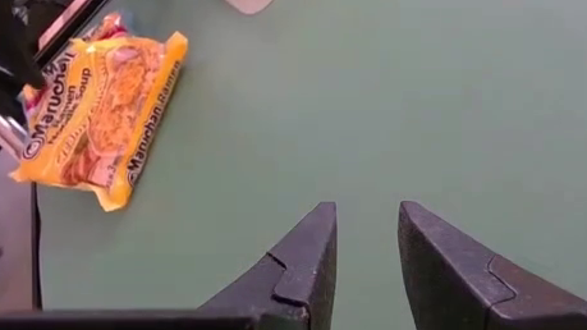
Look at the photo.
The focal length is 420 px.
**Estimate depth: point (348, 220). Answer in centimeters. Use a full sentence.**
The distance from the camera to point (348, 220) is 20.7 centimeters.

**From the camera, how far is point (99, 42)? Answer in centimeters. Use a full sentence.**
The camera sees point (99, 42) at a depth of 36.4 centimeters.

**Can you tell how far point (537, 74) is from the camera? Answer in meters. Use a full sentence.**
Point (537, 74) appears at a camera distance of 0.177 meters.

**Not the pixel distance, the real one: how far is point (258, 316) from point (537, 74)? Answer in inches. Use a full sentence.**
The segment joining point (258, 316) and point (537, 74) has a length of 7.3 inches.

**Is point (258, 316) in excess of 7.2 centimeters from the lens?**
No

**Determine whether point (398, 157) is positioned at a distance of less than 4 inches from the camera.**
No

